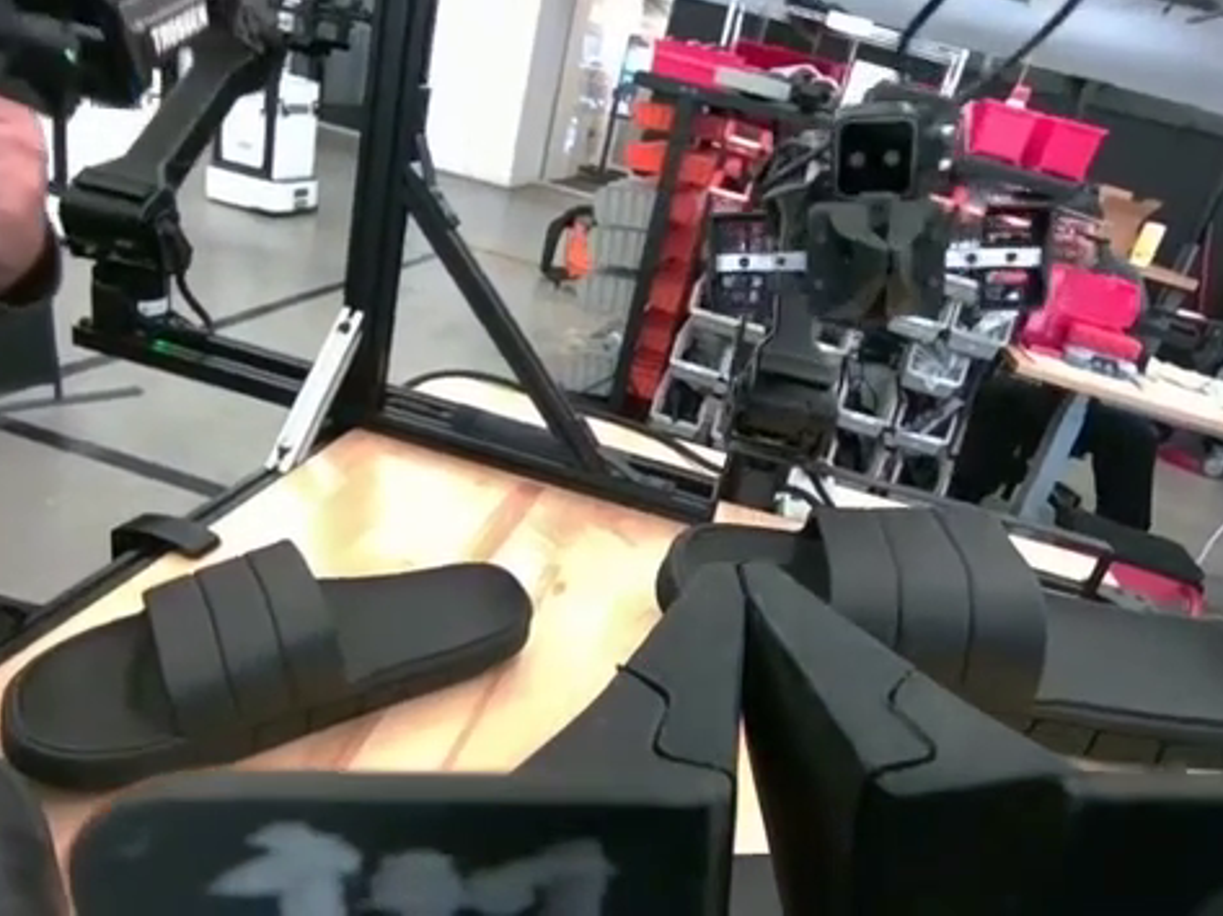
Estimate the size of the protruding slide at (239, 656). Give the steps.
Real size ~ 25.9 cm
Endpoints: (4, 740), (496, 566)
Size in pixels = sqrt((496 - 4)**2 + (740 - 566)**2) = 522 px
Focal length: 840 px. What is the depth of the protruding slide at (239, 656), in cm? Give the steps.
Distance = focal length * real size / size in pixels = 840 * 25.9 / 522 = 41.7 cm
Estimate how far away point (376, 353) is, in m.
0.714
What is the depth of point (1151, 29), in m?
3.826
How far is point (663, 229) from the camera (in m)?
2.460
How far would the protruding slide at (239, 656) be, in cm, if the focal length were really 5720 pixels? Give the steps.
Distance = focal length * real size / size in pixels = 5720 * 25.9 / 522 = 283.8 cm
